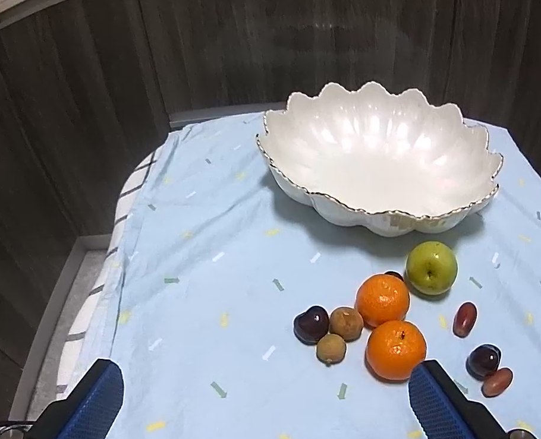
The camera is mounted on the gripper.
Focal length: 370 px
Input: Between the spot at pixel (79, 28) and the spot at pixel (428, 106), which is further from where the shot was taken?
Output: The spot at pixel (79, 28)
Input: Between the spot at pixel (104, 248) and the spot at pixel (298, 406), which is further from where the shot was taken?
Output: The spot at pixel (104, 248)
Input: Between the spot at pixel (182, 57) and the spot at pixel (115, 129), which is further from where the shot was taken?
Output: The spot at pixel (115, 129)
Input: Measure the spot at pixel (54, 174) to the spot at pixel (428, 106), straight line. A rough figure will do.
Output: 88 cm
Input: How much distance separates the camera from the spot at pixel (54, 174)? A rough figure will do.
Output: 85 cm
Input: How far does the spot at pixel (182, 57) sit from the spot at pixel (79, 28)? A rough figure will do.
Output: 23 cm
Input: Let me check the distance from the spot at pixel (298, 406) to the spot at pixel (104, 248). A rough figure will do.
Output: 96 cm
